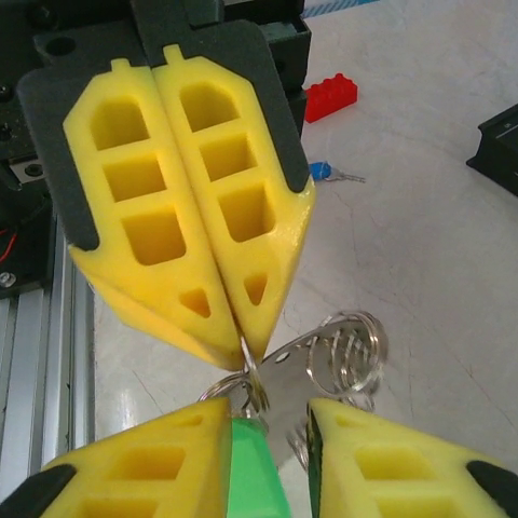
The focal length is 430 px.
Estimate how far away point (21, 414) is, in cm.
30.3
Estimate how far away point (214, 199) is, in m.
0.085
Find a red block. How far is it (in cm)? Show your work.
Pixel: (334, 94)
Edges: (321, 82), (335, 111)
Size in the image = √((335 − 321)² + (111 − 82)²) = 32 px
Real size ≈ 3.4 cm
Depth = focal length × real size / size in the image = 430 × 3.4 / 32 = 45.7 cm
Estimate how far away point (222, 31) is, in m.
0.091
